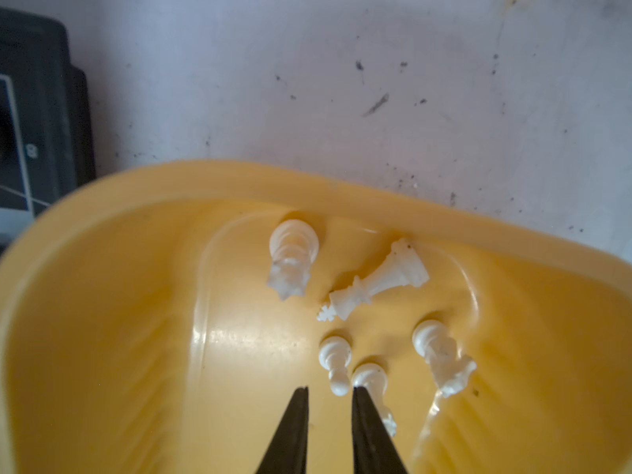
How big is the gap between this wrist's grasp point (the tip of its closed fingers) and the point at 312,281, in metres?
0.04

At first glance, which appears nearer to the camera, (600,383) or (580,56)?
(600,383)

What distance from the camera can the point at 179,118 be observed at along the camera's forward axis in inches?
4.04

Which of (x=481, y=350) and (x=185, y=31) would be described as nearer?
(x=185, y=31)

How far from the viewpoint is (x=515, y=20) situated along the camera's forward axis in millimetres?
98

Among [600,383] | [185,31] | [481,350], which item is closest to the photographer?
[600,383]

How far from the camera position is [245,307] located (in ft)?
0.39

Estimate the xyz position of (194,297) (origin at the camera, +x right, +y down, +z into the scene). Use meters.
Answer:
(-0.051, 0.024, 0.114)

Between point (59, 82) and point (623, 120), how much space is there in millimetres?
204

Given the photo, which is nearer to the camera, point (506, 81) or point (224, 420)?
point (506, 81)

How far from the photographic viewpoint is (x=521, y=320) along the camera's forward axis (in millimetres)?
102

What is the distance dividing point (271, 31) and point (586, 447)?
166mm

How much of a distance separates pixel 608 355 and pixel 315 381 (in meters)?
0.11

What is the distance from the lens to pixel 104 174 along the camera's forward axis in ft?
0.35

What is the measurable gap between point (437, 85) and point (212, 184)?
98 millimetres

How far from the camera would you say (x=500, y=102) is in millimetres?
105

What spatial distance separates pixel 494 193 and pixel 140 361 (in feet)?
0.51

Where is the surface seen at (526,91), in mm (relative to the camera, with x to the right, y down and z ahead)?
(84, -54, 104)

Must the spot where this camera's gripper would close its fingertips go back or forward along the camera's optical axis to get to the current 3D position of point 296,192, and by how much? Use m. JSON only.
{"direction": "back", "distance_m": 0.046}

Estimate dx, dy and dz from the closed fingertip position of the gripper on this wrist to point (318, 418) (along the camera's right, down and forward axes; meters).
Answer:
(-0.002, 0.035, 0.044)

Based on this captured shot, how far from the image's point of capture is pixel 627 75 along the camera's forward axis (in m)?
0.10

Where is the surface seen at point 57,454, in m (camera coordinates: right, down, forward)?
(-0.065, 0.051, 0.068)

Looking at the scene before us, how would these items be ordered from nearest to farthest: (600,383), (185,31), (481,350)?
(600,383), (185,31), (481,350)

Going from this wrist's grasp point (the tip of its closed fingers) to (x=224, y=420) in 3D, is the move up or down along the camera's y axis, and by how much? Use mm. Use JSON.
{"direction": "down", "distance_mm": 32}

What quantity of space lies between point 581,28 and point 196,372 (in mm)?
208

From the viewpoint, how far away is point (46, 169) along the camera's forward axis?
86 mm

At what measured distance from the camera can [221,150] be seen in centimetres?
10.6
